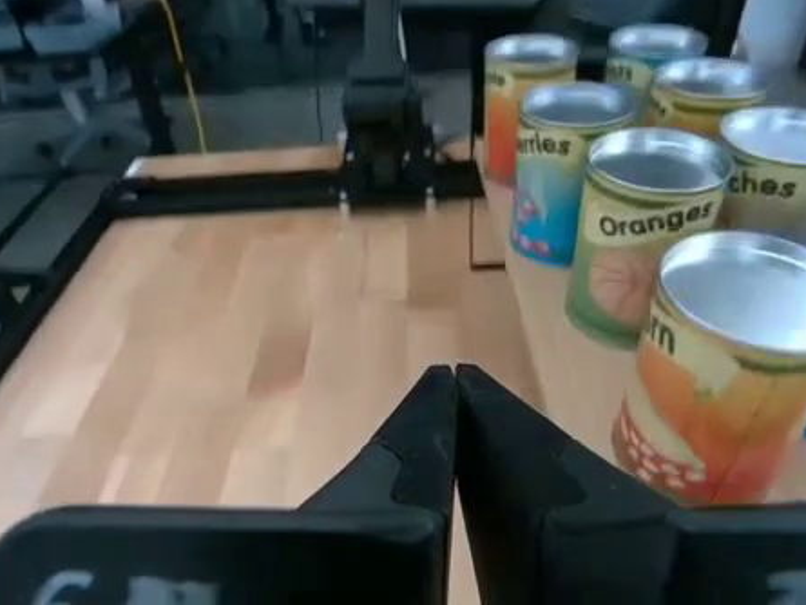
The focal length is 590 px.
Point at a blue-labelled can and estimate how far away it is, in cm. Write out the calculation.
Location: (573, 113)
Edges: (518, 250), (589, 82)
Apparent size = sqrt((589 - 518)**2 + (250 - 82)**2) = 182 px
Real size ~ 11.4 cm
Distance = focal length * real size / apparent size = 590 * 11.4 / 182 = 37.0 cm
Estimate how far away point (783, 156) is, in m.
0.30
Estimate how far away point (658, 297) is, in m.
0.22
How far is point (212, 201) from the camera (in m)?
0.75
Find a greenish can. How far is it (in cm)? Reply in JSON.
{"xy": [656, 169], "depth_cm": 28.1}
